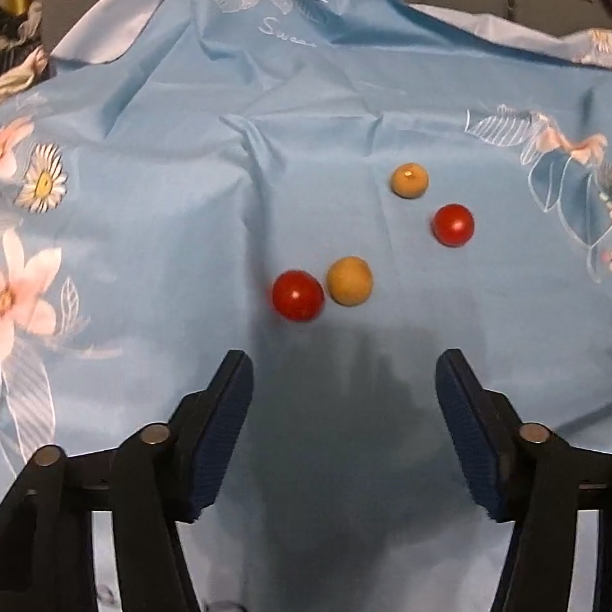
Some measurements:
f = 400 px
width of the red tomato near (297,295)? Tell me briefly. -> 3 centimetres or so.
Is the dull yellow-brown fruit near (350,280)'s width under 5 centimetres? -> Yes
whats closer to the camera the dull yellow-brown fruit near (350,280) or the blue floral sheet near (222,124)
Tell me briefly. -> It's the dull yellow-brown fruit.
